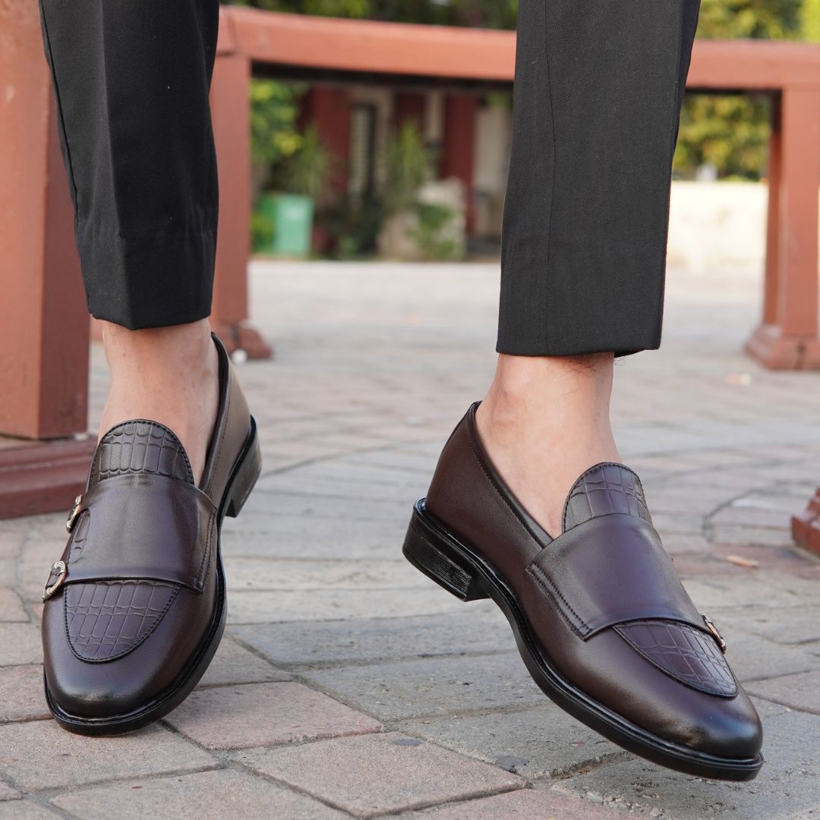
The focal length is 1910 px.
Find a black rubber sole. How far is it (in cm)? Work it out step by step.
Position in the image: (566, 695)
Edge pixels: (408, 531), (752, 779)
Size in pixels = √((752 − 408)² + (779 − 531)²) = 424 px
Physical size ≈ 25.4 cm
Distance from the camera = focal length × physical size ÷ size in pixels = 1910 × 25.4 ÷ 424 = 114.4 cm
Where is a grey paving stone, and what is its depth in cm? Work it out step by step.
Position in the image: (381, 638)
Edge pixels: (244, 641), (509, 631)
Size in pixels = √((509 − 244)² + (641 − 631)²) = 265 px
Physical size ≈ 18.6 cm
Distance from the camera = focal length × physical size ÷ size in pixels = 1910 × 18.6 ÷ 265 = 134.1 cm
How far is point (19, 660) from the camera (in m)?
1.238
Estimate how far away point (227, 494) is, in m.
1.290
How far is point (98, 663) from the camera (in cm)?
111.3
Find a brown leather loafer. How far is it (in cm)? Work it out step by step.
Position in the image: (144, 570)
Edge pixels: (85, 734), (223, 350)
Size in pixels = √((223 − 85)² + (734 − 350)²) = 408 px
Physical size ≈ 24.7 cm
Distance from the camera = focal length × physical size ÷ size in pixels = 1910 × 24.7 ÷ 408 = 115.6 cm
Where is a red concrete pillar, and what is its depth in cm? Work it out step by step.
Position in the image: (233, 204)
Edge pixels: (231, 54), (238, 347)
Size in pixels = √((238 − 231)² + (347 − 54)²) = 293 px
Physical size ≈ 48.7 cm
Distance from the camera = focal length × physical size ÷ size in pixels = 1910 × 48.7 ÷ 293 = 317.5 cm
